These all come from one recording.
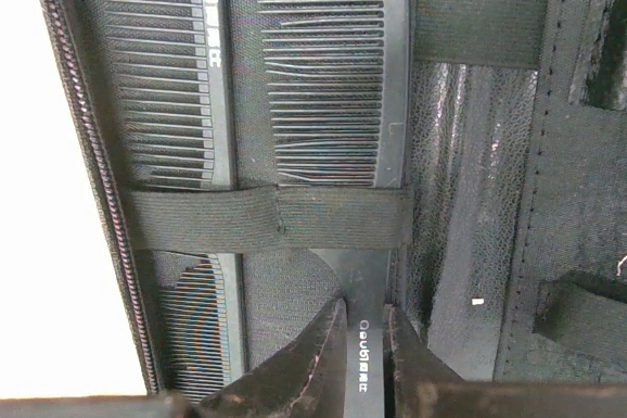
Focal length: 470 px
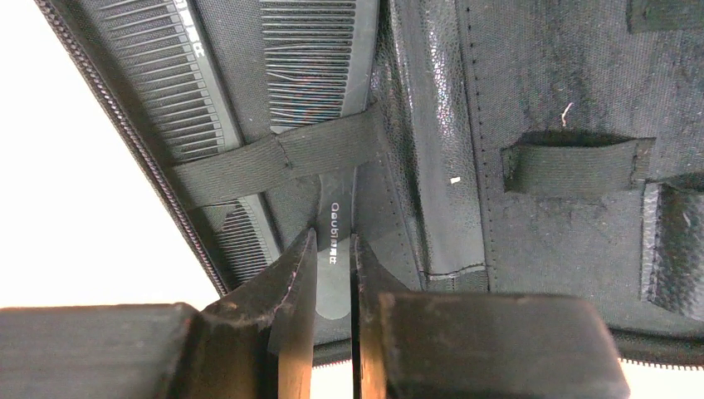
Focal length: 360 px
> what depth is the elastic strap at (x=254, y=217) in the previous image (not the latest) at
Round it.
5 in
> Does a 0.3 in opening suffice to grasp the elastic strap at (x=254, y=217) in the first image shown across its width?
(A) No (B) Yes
(A)
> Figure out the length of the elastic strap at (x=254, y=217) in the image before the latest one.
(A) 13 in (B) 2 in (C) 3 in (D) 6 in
(C)
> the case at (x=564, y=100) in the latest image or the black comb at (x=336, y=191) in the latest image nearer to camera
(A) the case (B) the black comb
(A)
